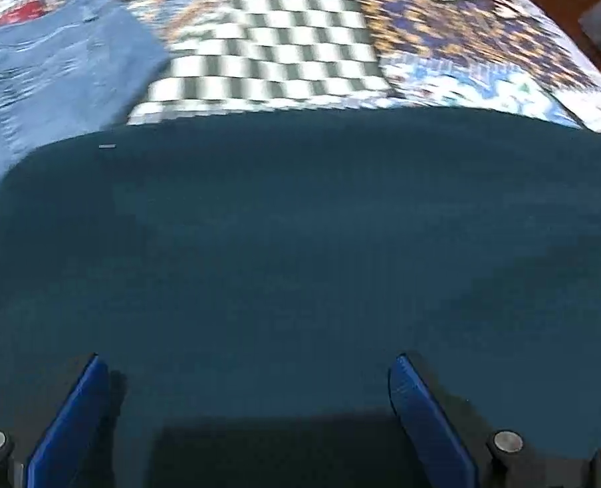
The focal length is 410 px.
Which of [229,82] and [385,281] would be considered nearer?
[385,281]

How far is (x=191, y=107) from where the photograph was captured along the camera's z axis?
8.93 inches

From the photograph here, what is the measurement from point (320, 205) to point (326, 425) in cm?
8.8

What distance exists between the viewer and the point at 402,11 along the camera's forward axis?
0.306 m

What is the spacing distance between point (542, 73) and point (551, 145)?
8.48 inches

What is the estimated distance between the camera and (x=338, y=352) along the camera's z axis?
0.125m

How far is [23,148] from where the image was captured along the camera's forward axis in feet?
0.876

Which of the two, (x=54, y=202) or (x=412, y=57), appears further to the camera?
(x=412, y=57)

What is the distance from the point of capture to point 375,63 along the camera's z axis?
11.11 inches

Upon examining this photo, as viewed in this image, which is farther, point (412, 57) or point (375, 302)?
point (412, 57)

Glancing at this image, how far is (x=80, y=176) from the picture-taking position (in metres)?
0.179

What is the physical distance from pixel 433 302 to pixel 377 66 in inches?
8.28

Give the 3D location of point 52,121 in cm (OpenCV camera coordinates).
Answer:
(-19.6, -10.1, 27.3)

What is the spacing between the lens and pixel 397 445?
10.7cm

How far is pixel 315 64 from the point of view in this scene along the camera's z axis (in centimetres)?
27.0

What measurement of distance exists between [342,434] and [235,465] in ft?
0.106

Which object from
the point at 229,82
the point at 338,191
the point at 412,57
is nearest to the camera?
the point at 338,191

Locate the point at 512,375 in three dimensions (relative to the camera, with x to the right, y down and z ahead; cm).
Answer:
(7.5, 4.5, 12.3)

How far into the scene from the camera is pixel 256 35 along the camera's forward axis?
0.256 metres

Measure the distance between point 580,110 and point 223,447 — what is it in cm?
38.3

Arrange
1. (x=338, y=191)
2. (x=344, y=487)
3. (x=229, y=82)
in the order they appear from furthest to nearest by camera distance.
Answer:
1. (x=229, y=82)
2. (x=338, y=191)
3. (x=344, y=487)

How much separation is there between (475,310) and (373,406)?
52mm

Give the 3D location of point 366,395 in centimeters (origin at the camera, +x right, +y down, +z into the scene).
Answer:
(2.1, 4.6, 11.7)
